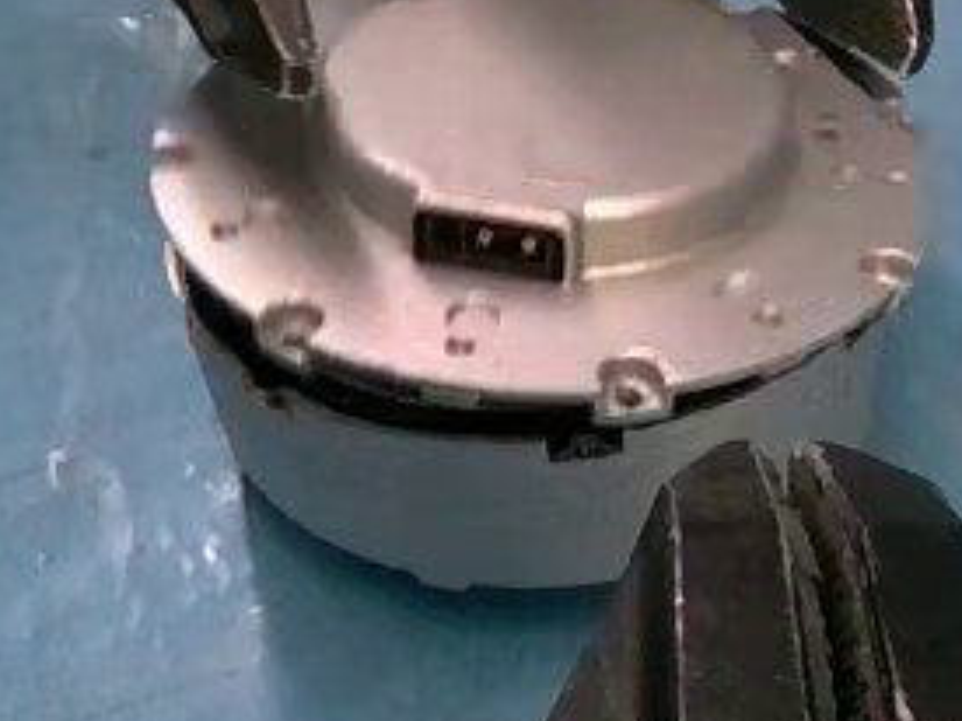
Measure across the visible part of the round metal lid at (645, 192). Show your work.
Physical size ~ 8.8 cm
Opposite edges: (155, 192), (925, 192)
Size in the image = 925 - 155 = 770 px
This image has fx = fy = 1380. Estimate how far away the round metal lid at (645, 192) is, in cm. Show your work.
Distance = focal length * physical size / size in the image = 1380 * 8.8 / 770 = 15.8 cm
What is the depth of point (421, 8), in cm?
17.0
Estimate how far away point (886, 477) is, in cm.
8.4
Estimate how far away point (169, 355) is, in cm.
20.6
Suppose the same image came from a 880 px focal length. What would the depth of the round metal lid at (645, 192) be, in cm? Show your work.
Distance = focal length * physical size / size in the image = 880 * 8.8 / 770 = 10.1 cm
